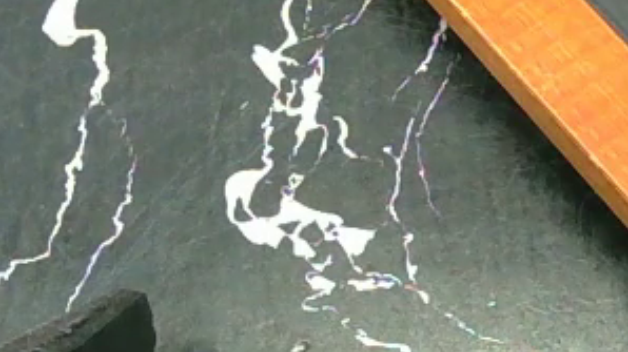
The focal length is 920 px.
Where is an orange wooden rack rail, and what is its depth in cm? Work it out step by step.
Position in the image: (546, 47)
Opposite edges: (525, 111), (612, 29)
Span in pixels = √((612 − 525)² + (111 − 29)²) = 120 px
True span ≈ 2.2 cm
Distance from the camera = focal length × true span ÷ span in pixels = 920 × 2.2 ÷ 120 = 16.9 cm
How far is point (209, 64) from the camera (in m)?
0.191
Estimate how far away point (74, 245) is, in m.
0.178
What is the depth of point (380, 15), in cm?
19.4
